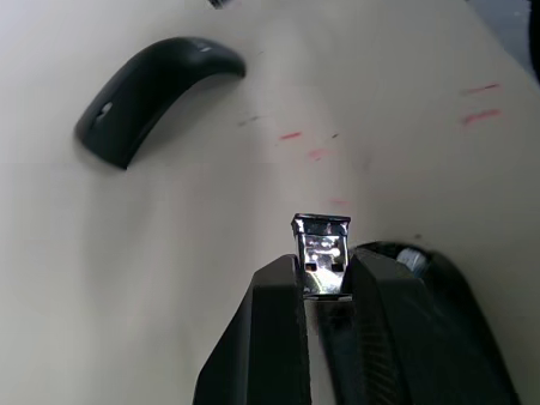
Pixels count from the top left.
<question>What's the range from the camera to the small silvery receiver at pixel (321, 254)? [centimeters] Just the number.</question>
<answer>10.2</answer>
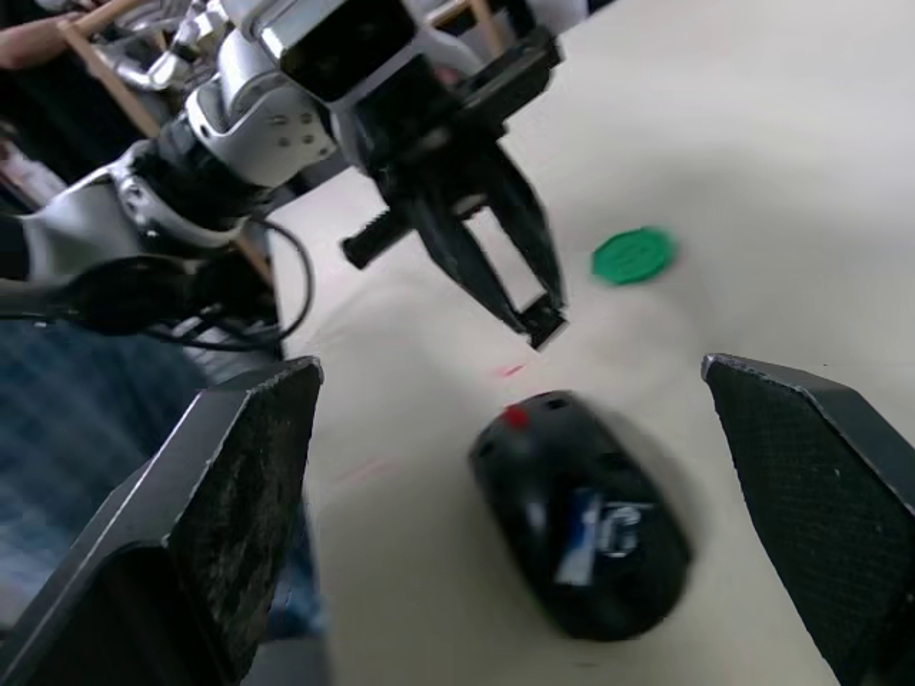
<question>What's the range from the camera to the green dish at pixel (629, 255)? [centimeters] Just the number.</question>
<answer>31.7</answer>
